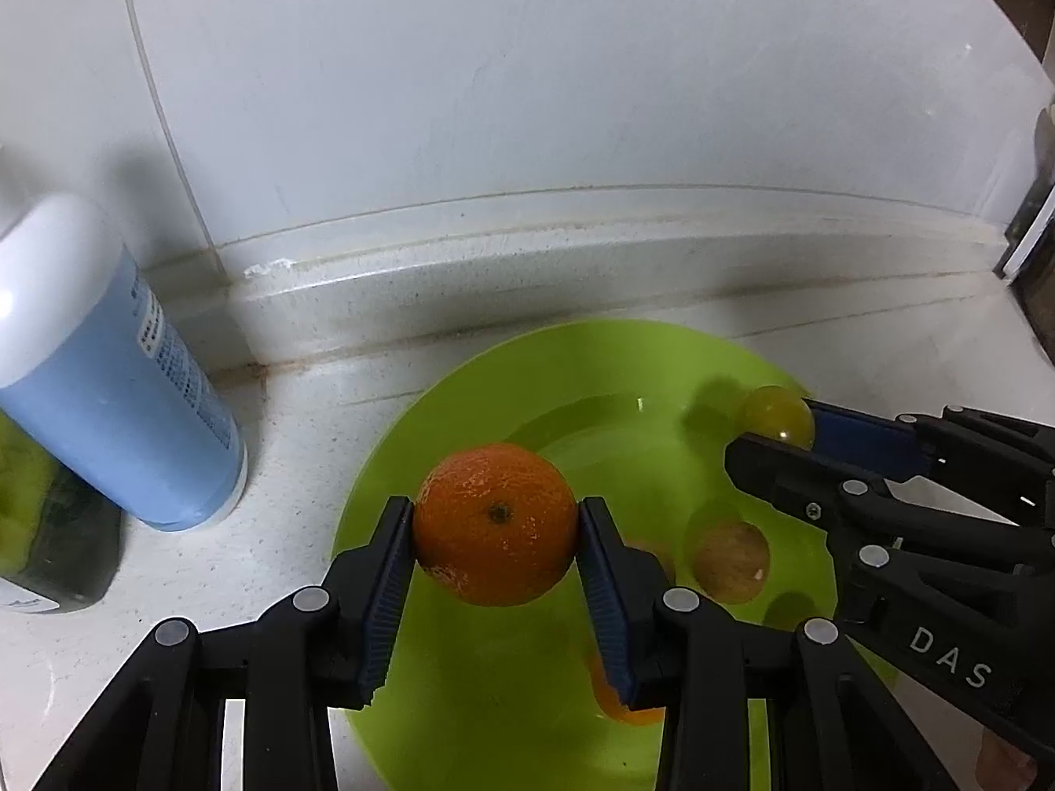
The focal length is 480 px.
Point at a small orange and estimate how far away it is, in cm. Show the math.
Pixel: (493, 514)
Edge pixels: (413, 524), (576, 524)
Size in the image = 576 - 413 = 163 px
Actual size ≈ 3.7 cm
Depth = focal length × actual size / size in the image = 480 × 3.7 / 163 = 10.9 cm
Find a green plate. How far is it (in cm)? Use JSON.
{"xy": [485, 730], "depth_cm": 12.3}
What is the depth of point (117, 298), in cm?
9.2
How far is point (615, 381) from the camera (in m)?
0.194
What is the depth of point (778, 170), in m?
0.201
